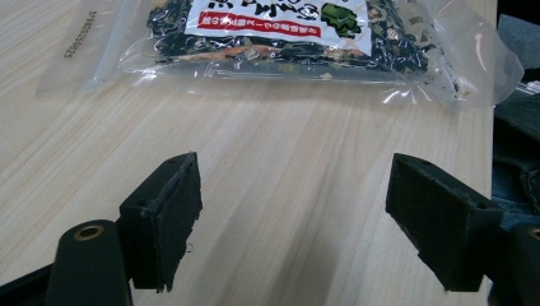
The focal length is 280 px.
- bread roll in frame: no
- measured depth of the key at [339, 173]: no key visible
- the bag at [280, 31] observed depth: 17.7 centimetres
